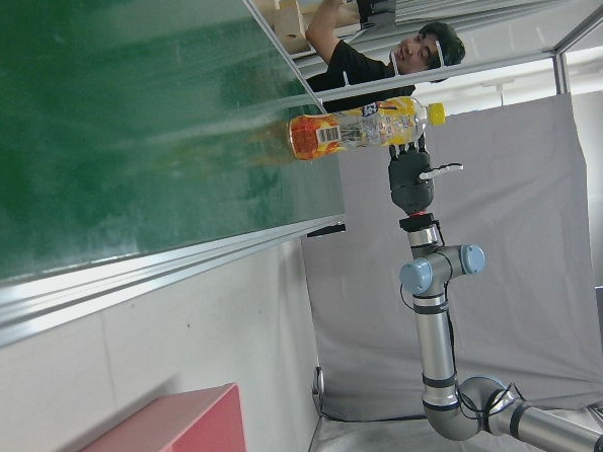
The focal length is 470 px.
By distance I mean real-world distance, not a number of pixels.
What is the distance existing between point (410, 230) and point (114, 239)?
1.061m

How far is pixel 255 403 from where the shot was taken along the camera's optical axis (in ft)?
3.146

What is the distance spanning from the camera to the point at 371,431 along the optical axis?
145.7 cm

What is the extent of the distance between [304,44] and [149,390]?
4.864 ft

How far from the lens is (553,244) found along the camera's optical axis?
4.870 feet

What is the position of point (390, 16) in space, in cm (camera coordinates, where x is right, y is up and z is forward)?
(37.3, 87.6, 195.9)

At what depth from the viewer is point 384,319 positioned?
1601 mm

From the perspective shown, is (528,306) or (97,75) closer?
(97,75)

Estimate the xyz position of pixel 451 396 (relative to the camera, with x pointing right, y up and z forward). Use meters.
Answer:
(0.354, -0.404, 1.107)

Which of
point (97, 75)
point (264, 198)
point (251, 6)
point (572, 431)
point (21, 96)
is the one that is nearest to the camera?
point (21, 96)

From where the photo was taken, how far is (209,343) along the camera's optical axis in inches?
30.68

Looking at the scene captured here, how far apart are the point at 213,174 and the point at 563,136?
1446mm

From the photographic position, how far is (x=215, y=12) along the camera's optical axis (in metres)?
0.395

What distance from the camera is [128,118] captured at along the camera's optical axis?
0.756 ft

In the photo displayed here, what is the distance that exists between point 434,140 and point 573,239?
0.533m

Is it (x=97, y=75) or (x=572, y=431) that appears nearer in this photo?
(x=97, y=75)

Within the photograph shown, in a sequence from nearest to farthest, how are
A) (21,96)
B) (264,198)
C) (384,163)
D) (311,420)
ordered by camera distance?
(21,96)
(264,198)
(311,420)
(384,163)

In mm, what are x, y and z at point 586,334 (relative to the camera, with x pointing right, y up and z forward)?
(901, -345, 1482)

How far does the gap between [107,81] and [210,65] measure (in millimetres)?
160

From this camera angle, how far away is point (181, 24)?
31.8cm

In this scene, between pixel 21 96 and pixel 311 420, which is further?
pixel 311 420

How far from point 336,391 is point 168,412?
1196 mm

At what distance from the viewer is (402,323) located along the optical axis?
1.590m
